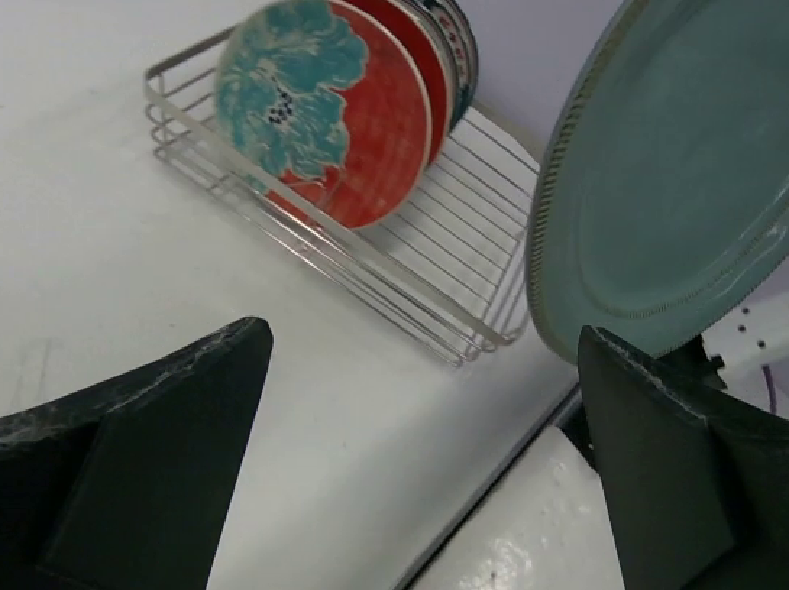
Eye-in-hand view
- If the two vertical halves of the frame changed places, would the part of the plain teal plate near [708, 139] be found to the right of the centre line?
- No.
- Suppose the right side of the image were blacked out. Would the part of the plain teal plate near [708, 139] be hidden?
- Yes.
